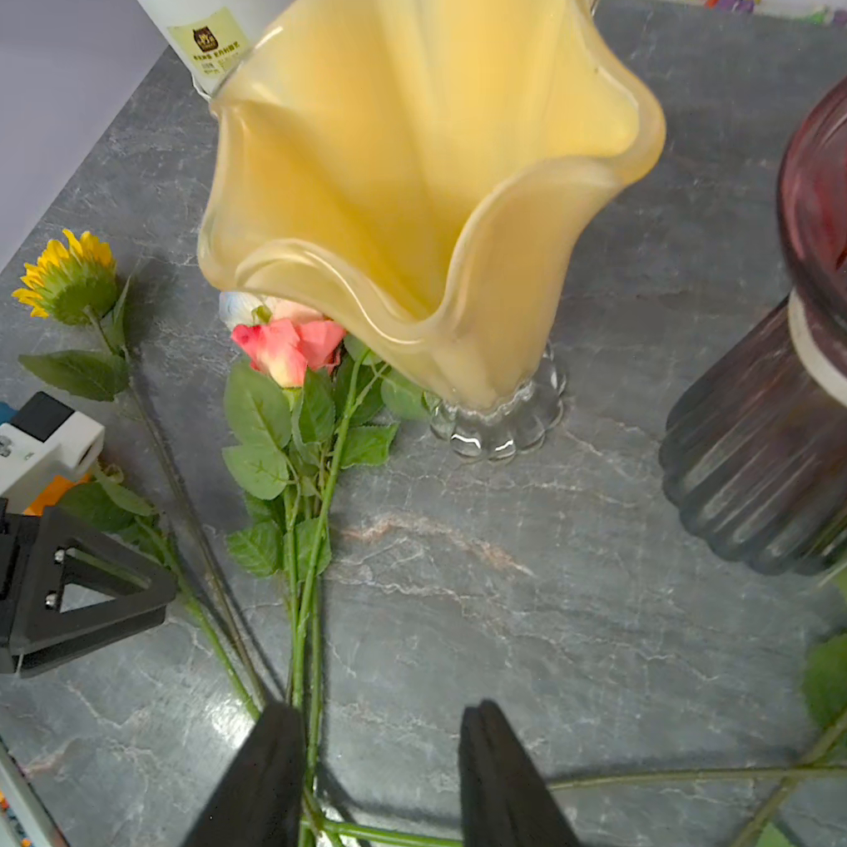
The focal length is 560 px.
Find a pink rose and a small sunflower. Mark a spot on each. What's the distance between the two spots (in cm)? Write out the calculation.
Pink rose: at (284, 348), depth ≈ 36.2 cm
Small sunflower: at (68, 289), depth ≈ 46.2 cm
Gap in the image plane ≈ 20.3 cm
Depth gap = 46.2 - 36.2 = 10.0 cm
Total distance = √(gap in the image plane² + depth gap²) = √(20.3² + 10.0²) = 22.6 cm
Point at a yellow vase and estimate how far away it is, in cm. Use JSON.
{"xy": [440, 123], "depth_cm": 21.2}
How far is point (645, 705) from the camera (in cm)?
29.0
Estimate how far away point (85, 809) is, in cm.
36.8
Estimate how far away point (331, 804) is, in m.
0.321
